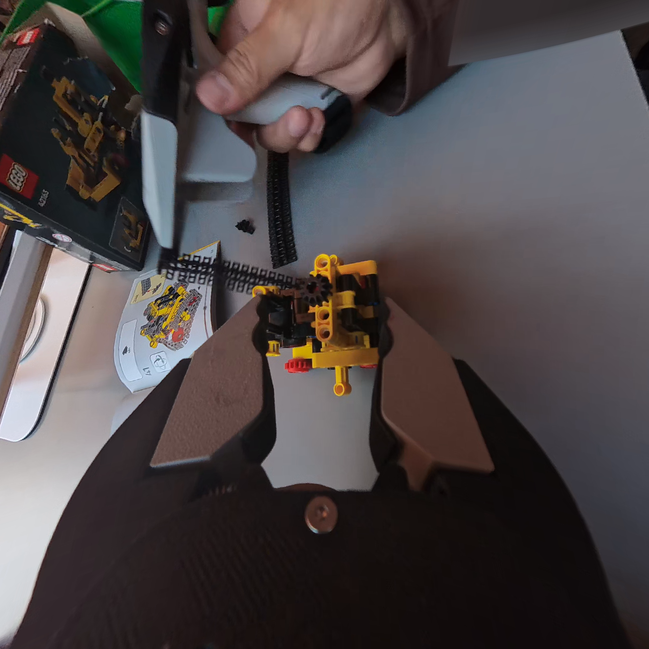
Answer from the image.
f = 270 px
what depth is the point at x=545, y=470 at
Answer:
61 millimetres
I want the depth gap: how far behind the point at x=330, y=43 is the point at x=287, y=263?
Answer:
67 millimetres
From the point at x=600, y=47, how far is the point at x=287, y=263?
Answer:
245 millimetres
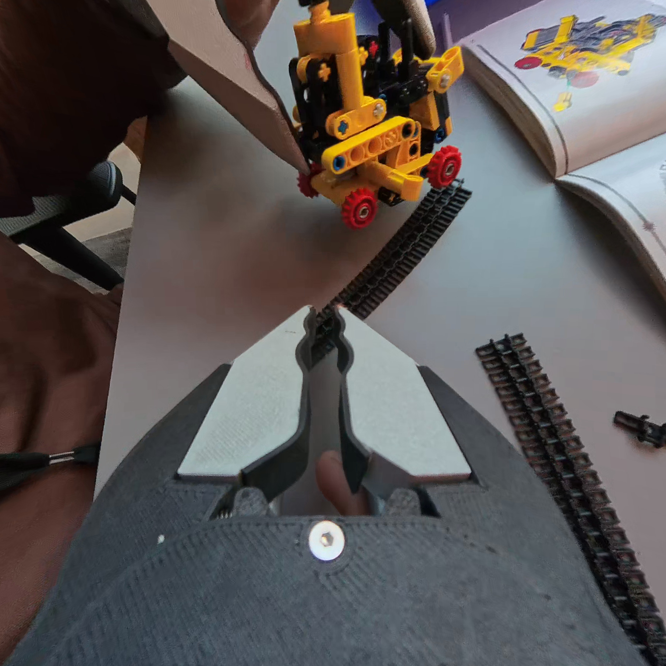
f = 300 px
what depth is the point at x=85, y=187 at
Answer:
346 millimetres
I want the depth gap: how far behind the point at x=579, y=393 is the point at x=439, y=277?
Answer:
30 millimetres
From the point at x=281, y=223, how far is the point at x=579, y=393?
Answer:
180 millimetres
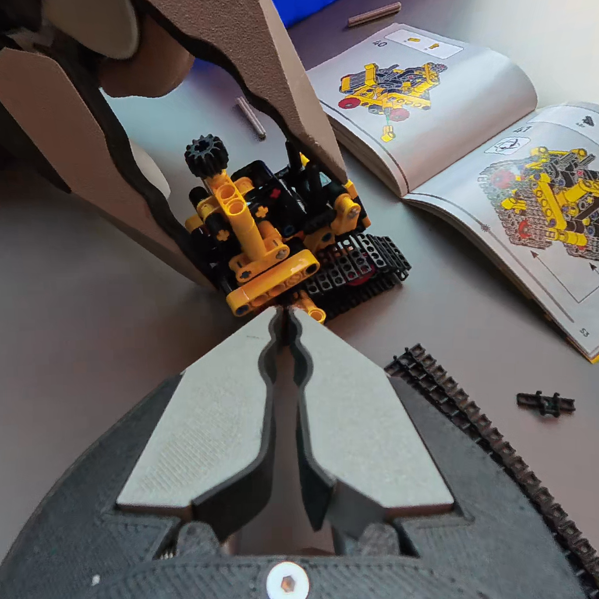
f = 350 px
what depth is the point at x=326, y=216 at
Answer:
144 millimetres
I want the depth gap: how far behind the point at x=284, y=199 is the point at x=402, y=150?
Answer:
65 millimetres
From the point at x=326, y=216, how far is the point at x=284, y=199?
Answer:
18 millimetres
